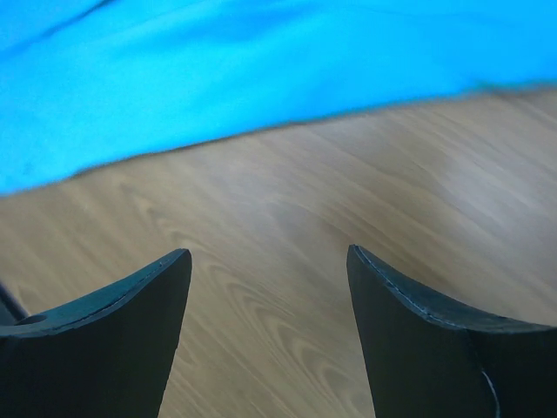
**Between the point at (x=163, y=131) and the point at (x=430, y=208), how far is it, in centimetres?**
19.0

**Estimate the distance that separates the point at (x=343, y=123) and the point at (x=414, y=264). (in centimetres)**
9.4

**If I'm looking through this camera, how far away is the point at (x=430, y=208), in centimetres?**
19.5

**Measure the straight-line distance from the point at (x=473, y=171) to the point at (x=507, y=194). (in centimetres)**
2.1

**Tell me which of the point at (x=158, y=40) and the point at (x=473, y=171) sits nearer to the lens.**
point at (x=473, y=171)

